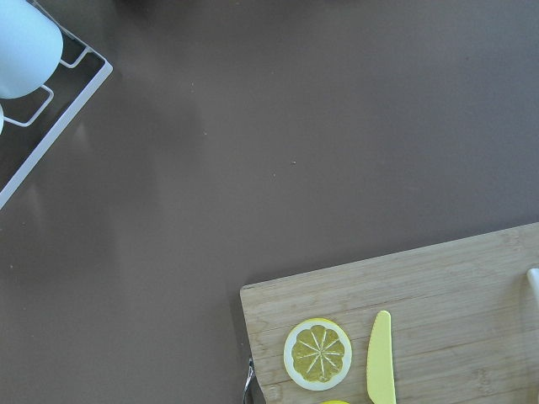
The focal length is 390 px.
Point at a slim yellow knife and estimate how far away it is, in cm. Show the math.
Pixel: (381, 383)
Endpoints: (367, 358), (392, 357)
Apparent size = sqrt((392 - 367)**2 + (358 - 357)**2) = 25 px
True size ~ 2.1 cm
Depth = focal length * true size / apparent size = 390 * 2.1 / 25 = 32.8 cm
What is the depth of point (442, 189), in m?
0.37
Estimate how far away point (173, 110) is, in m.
0.39
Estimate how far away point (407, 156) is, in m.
0.37
